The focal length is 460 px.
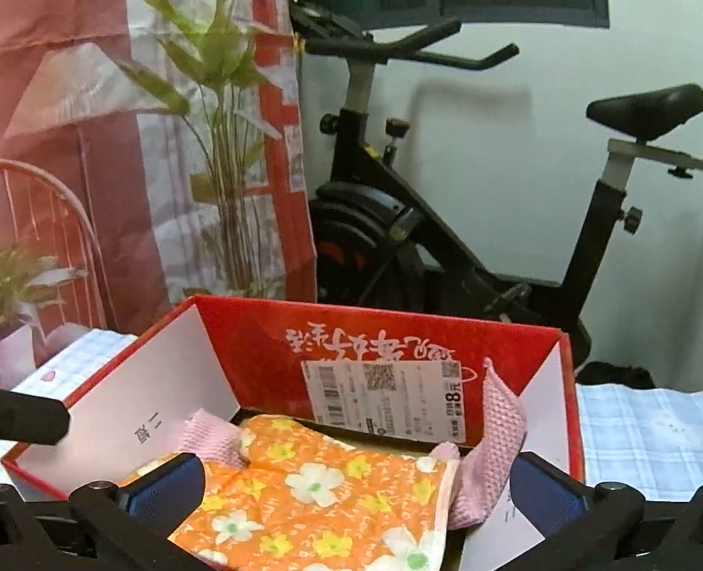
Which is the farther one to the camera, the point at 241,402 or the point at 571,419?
the point at 241,402

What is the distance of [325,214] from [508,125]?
1.676ft

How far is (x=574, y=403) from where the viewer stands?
0.758 ft

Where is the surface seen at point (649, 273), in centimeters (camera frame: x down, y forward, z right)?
(-5.3, 101.3, 74.5)

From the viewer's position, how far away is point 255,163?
0.885 metres

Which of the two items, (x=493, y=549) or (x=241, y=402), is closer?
(x=493, y=549)

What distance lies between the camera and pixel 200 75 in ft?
2.420

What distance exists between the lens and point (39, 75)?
0.500m

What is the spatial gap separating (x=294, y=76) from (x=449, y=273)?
1.784ft

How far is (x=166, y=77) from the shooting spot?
68.2 centimetres

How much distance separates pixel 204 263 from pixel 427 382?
1.962ft

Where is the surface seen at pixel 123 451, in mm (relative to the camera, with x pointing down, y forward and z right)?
(111, 285, -160)

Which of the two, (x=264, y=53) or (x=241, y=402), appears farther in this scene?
(x=264, y=53)

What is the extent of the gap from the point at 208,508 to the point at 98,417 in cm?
10.0

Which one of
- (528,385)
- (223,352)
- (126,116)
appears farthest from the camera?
(126,116)

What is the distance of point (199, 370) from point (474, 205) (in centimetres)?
98.9

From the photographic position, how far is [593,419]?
391mm

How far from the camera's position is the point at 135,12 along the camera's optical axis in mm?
597

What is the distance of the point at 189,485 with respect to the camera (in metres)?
0.110

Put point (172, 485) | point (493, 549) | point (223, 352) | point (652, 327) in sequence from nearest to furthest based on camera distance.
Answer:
point (172, 485) < point (493, 549) < point (223, 352) < point (652, 327)

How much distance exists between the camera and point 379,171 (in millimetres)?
1030

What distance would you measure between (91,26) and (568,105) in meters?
1.007

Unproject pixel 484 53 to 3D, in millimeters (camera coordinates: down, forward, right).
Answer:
(-602, 1063, 330)
